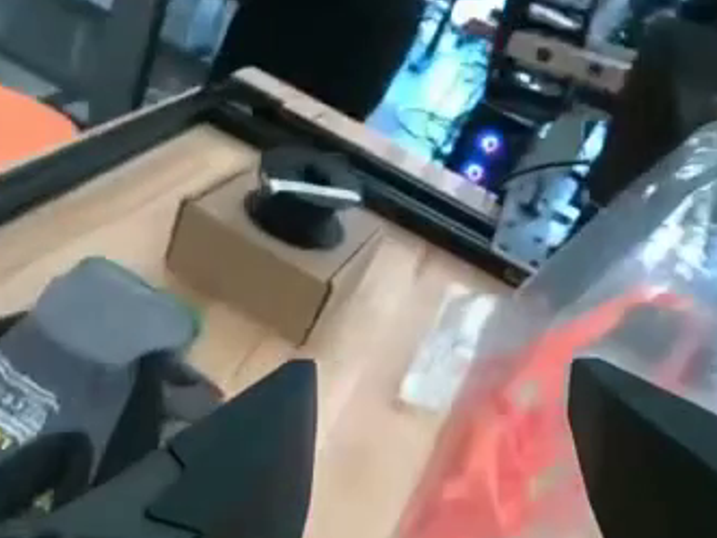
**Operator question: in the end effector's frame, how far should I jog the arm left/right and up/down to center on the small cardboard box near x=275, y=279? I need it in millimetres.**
79 mm left, 92 mm down

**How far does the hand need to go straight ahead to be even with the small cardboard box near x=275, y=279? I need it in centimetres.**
about 29.9 cm

